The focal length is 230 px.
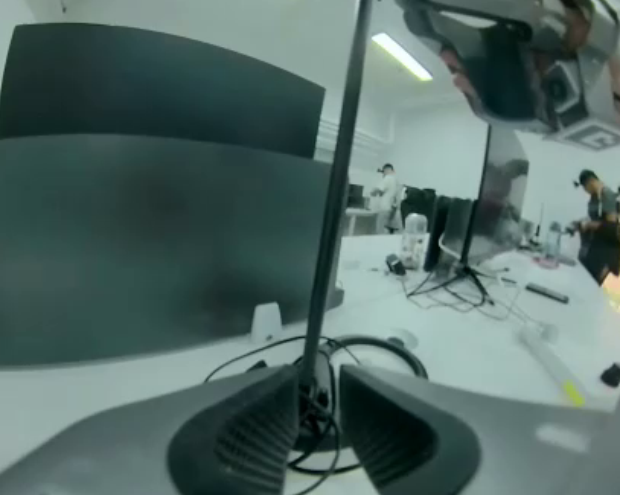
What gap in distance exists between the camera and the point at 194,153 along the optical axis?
0.22 metres

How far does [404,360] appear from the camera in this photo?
11.72 inches

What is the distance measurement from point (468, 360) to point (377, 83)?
15.464 ft

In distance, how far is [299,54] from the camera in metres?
2.88

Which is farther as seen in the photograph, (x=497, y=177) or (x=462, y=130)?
(x=462, y=130)

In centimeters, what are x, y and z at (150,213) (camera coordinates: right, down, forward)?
(-16.7, -3.7, 21.3)

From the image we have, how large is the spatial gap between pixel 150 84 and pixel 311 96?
1.103 ft

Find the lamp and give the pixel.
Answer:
(338, 178)

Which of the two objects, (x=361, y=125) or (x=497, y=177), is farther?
(x=361, y=125)

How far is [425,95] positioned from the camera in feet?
11.42

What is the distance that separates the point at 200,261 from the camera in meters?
0.25

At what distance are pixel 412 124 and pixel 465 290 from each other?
4.25 meters

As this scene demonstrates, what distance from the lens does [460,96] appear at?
302.1 centimetres

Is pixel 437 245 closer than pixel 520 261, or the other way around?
pixel 437 245

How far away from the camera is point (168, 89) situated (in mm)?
315

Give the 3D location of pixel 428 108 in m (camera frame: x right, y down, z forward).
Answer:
(2.097, -2.495, 3.506)

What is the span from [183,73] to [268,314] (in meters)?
0.43

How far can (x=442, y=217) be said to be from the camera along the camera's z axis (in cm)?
63.0
